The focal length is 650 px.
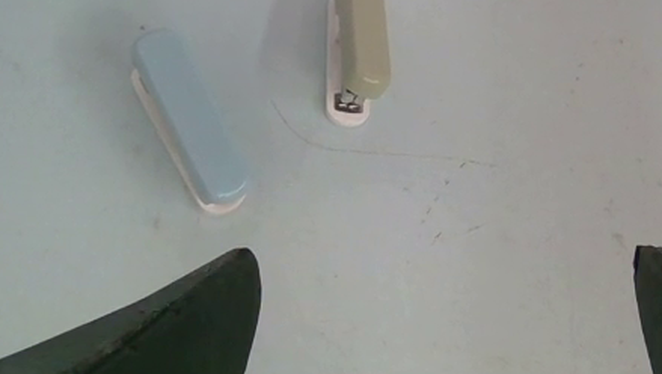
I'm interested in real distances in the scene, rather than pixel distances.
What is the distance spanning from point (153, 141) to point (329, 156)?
0.108 meters

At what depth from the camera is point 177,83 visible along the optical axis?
0.379 metres

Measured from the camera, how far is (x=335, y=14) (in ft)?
1.518

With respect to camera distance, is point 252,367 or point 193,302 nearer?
point 193,302

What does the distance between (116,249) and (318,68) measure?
0.175 meters

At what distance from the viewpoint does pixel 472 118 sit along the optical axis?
47.5 cm

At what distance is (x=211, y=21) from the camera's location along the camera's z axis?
45.1 centimetres

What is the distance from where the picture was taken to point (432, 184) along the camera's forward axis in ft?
1.473

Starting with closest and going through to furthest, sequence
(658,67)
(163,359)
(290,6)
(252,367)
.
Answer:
1. (163,359)
2. (252,367)
3. (290,6)
4. (658,67)

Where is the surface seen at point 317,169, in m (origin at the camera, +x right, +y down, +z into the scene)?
(-0.007, -0.011, 0.433)

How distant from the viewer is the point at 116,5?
44.0 cm

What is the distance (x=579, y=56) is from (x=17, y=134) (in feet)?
1.345

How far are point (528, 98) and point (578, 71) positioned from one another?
2.41 inches

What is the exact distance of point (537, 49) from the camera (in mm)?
512

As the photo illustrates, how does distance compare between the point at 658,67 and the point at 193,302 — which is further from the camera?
the point at 658,67

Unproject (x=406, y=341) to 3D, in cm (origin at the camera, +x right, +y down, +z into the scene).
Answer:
(4.8, 9.8, 40.9)

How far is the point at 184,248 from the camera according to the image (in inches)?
15.69

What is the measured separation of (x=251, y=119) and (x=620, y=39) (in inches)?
13.18

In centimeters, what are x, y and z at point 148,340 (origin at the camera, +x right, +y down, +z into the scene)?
(-2.6, 2.2, 10.1)

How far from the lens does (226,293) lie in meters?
0.133

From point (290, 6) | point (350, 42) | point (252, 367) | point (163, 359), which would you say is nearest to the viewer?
point (163, 359)

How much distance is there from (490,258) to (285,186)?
14.8 cm

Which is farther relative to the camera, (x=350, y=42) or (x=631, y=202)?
(x=631, y=202)
